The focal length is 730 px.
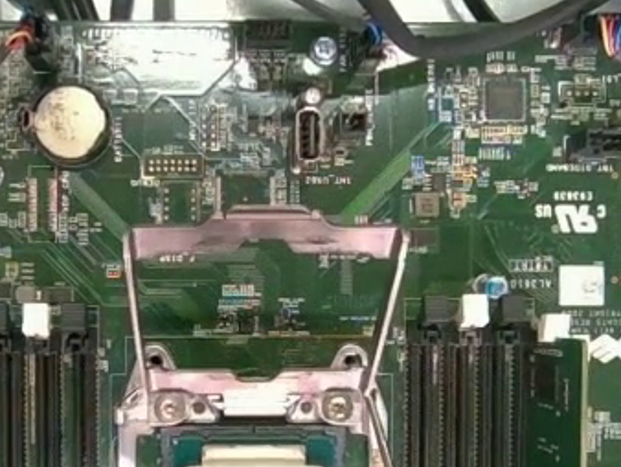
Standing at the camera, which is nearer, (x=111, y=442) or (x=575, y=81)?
(x=111, y=442)

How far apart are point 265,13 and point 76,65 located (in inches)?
2.34

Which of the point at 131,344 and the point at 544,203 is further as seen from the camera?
the point at 544,203

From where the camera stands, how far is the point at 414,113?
0.22 metres

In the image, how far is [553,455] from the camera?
0.19m

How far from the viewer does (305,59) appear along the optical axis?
0.706 feet

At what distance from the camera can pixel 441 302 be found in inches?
7.73

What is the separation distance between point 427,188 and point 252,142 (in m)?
0.05

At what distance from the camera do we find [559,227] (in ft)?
0.72

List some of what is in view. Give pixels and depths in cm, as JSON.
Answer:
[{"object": "round coin battery", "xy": [70, 124], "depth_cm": 19.8}, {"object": "green circuit board", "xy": [502, 173], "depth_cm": 21.9}]

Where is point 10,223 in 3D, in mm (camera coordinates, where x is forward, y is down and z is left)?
(200, -3, 85)

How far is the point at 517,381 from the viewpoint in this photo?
209mm

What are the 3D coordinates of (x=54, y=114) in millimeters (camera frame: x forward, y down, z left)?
(198, -33, 71)

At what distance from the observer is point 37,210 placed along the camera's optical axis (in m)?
0.20

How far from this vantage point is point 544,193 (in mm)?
220

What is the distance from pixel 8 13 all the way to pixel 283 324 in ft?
0.42
